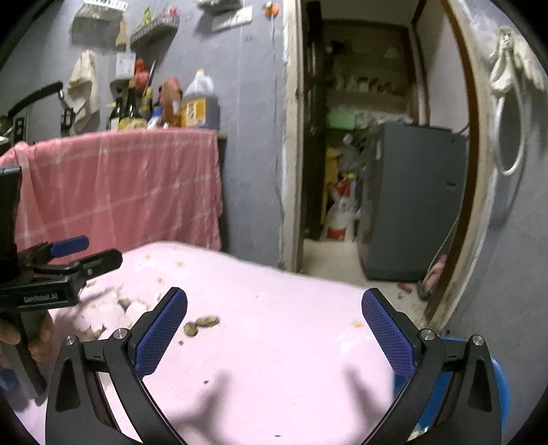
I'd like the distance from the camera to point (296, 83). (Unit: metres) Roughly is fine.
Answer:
The camera is separated from point (296, 83) by 0.55 metres.
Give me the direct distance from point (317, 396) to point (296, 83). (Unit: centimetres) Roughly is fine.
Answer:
The Euclidean distance from point (317, 396) to point (296, 83) measures 74 centimetres.
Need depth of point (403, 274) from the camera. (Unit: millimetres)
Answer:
Measured from the camera, point (403, 274) is 989 millimetres away.
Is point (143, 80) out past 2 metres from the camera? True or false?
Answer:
False
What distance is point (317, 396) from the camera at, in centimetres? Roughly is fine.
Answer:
The camera is separated from point (317, 396) by 12 centimetres.
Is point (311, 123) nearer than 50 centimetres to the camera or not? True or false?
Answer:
False
